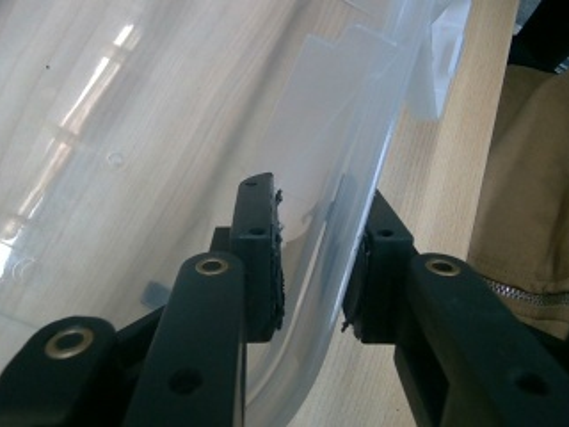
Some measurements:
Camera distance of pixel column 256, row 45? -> About 0.193 m
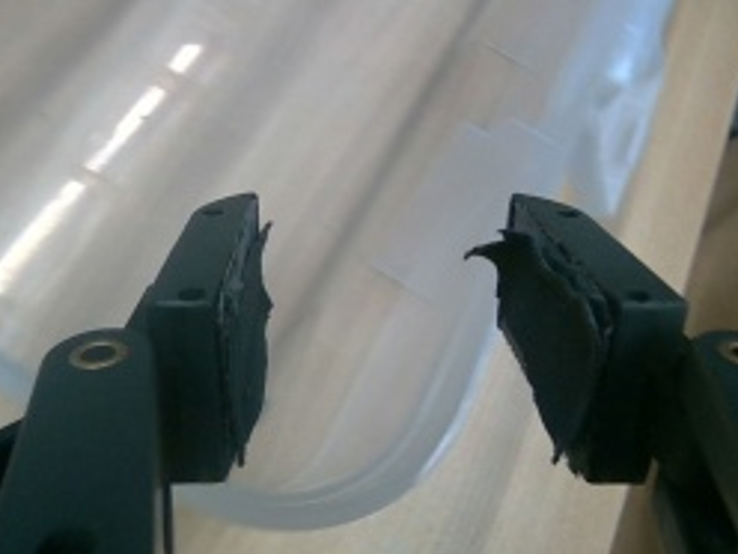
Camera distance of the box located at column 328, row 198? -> About 0.238 m
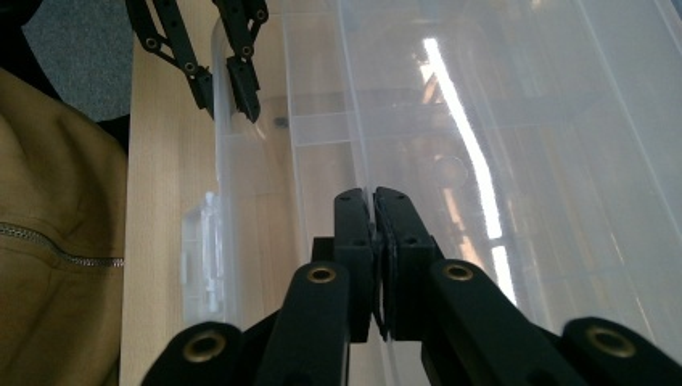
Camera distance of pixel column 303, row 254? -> About 0.276 m
